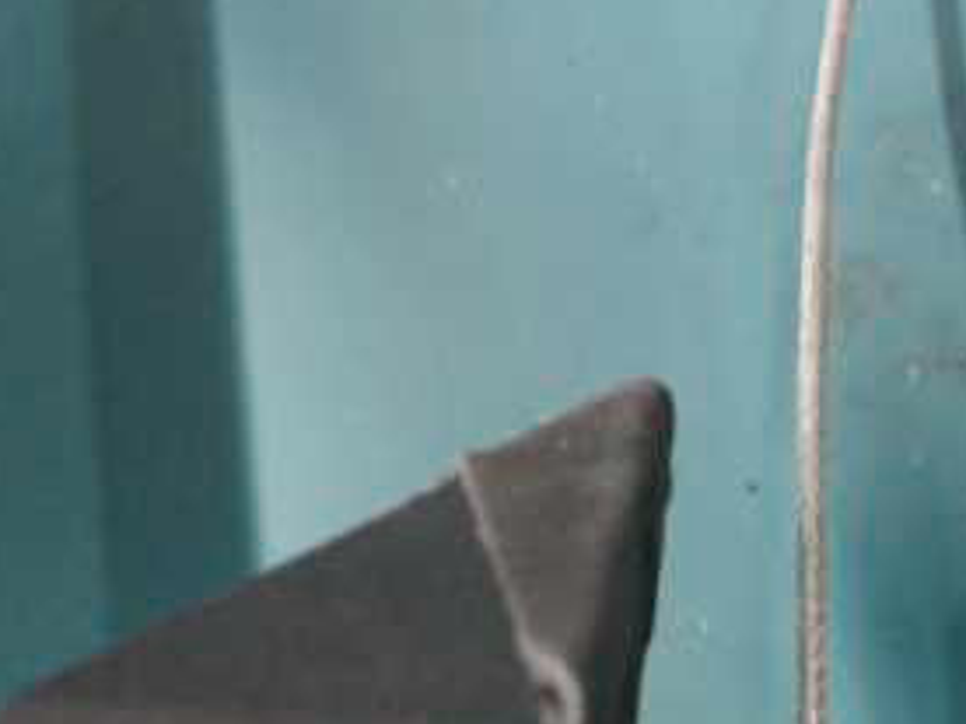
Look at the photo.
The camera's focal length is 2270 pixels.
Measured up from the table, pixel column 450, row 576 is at 103 mm.
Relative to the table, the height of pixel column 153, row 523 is 0 mm.
